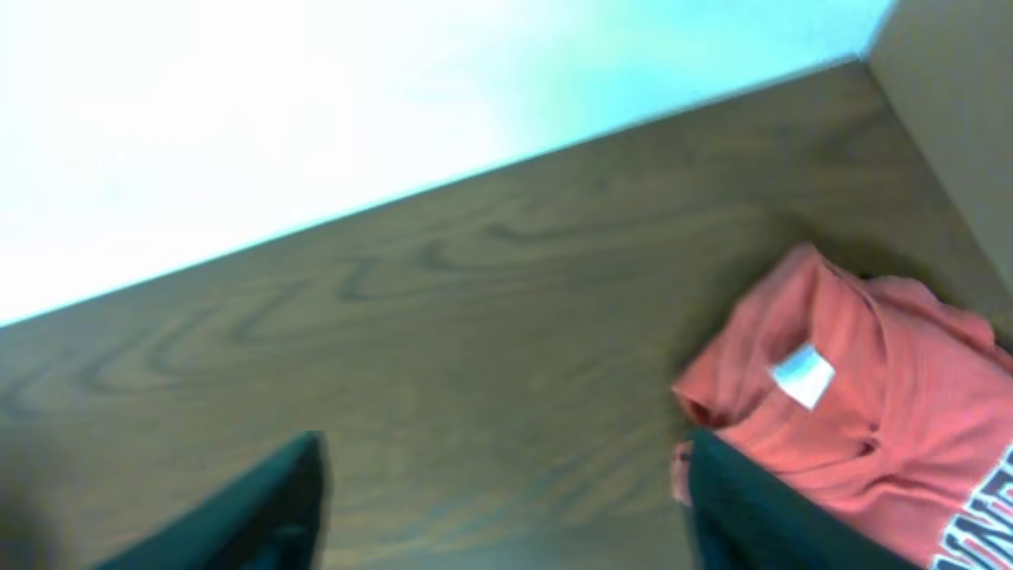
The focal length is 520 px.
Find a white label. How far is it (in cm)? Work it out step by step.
Location: (803, 372)
Edges: (787, 393), (822, 357)
Apparent span = sqrt((822 - 787)^2 + (393 - 357)^2) = 50 px
Actual span ≈ 3.3 cm
Depth = focal length * actual span / apparent span = 520 * 3.3 / 50 = 34.3 cm
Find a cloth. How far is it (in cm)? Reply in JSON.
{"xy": [895, 453], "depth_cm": 30.9}
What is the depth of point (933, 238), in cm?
42.3
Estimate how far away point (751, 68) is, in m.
0.49
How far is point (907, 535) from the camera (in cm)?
29.4
